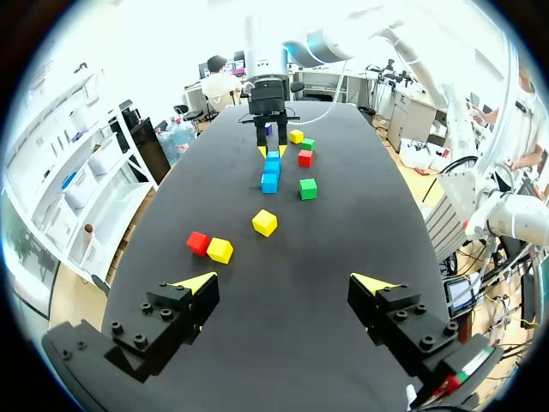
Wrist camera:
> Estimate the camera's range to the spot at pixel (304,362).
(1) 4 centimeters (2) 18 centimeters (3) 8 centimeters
(2)
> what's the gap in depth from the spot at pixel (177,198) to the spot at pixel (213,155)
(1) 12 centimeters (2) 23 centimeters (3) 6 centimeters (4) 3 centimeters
(1)
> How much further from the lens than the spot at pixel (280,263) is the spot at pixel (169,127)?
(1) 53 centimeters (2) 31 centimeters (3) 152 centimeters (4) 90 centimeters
(3)
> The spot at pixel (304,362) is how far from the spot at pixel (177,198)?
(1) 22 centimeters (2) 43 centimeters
(2)
